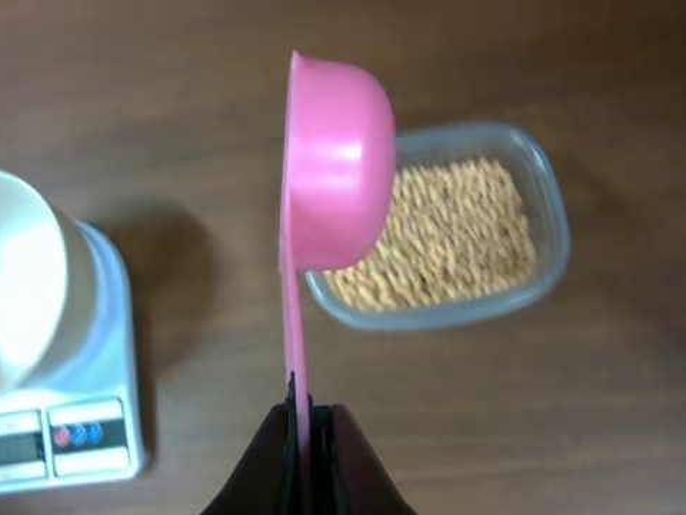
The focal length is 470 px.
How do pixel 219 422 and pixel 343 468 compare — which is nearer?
pixel 343 468

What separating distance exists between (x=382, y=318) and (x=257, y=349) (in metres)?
0.12

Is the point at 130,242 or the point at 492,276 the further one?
the point at 130,242

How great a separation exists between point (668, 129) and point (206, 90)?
375 millimetres

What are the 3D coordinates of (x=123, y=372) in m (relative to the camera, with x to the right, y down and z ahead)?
(-0.172, 0.090, 0.350)

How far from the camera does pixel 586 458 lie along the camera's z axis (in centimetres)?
32.3

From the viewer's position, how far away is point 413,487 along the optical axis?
1.088 feet

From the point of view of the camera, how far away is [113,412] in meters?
0.35

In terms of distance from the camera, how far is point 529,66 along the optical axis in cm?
38.2

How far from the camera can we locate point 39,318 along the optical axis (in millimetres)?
348

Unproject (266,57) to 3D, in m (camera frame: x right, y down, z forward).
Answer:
(-0.069, -0.180, 0.414)

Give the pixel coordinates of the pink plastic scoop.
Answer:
(337, 158)

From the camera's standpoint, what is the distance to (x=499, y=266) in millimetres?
314

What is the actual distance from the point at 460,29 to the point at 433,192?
16.6 cm

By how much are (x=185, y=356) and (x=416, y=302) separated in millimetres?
195

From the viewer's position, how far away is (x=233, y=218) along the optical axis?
388mm

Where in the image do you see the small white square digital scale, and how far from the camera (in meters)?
(103,415), 0.347 meters

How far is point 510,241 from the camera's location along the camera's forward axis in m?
0.32
